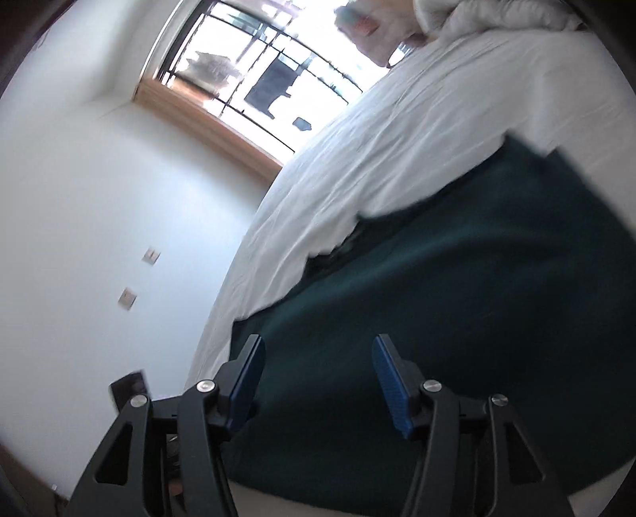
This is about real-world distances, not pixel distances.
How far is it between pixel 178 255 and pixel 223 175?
1173 mm

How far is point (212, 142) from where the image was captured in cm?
220.6

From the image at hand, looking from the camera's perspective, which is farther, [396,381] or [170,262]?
[170,262]

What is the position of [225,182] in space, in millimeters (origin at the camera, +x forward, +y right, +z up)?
(2249, -948, 924)

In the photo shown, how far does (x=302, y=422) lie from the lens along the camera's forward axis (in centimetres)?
16.7

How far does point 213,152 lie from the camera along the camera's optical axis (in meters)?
2.291

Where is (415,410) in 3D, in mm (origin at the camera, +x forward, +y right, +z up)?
(68, 33, -47)

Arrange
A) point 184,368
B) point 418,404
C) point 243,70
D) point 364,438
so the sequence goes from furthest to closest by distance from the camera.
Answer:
1. point 243,70
2. point 184,368
3. point 364,438
4. point 418,404

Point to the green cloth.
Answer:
[457, 318]

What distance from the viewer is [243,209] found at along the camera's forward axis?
2.265 meters

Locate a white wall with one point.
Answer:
(99,199)

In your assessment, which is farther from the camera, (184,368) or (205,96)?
(205,96)

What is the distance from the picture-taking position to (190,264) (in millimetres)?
1575

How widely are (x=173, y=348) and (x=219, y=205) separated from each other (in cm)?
136.9

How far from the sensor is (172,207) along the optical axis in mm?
1640

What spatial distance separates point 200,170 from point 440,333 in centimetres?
250.2

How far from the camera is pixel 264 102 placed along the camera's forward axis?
2.316 metres

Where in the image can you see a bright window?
(258, 84)

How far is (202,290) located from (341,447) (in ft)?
5.399

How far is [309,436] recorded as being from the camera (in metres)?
0.157
